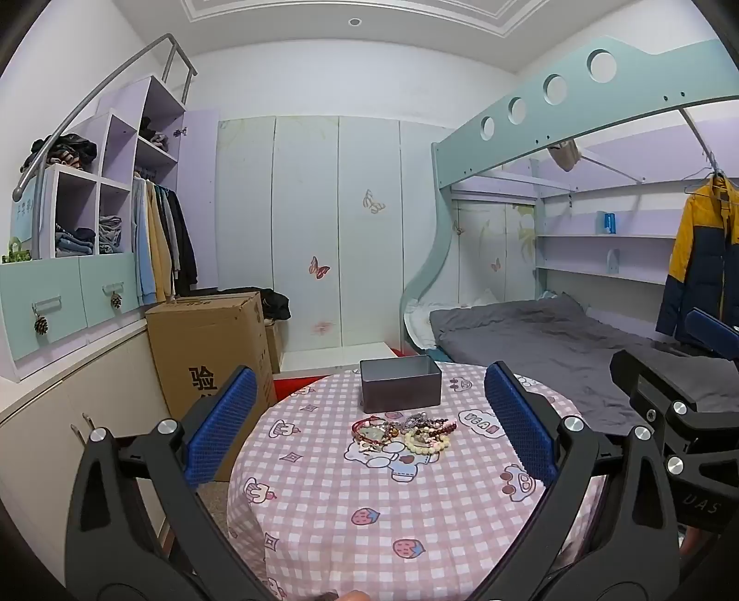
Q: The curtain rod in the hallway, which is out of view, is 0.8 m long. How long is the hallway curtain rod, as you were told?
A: The hallway curtain rod is 0.8 m long.
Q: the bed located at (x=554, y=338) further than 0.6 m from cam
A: yep
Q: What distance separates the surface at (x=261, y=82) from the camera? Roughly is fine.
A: 1.4 m
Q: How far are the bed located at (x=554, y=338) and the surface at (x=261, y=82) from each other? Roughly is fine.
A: 2.3 m
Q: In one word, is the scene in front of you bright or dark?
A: Bright
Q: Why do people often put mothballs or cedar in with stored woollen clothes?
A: They help keep away moths, whose larvae eat holes in wool.
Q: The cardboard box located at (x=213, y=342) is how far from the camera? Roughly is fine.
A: 0.9 m
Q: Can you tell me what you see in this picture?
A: It shows a bedroom with a round table under a pink checked cloth, holding a dark grey box and a pile of beaded jewellery, with a bed on the right and shelves of clothes on the left.
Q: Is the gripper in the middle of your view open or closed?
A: The gripper is open.
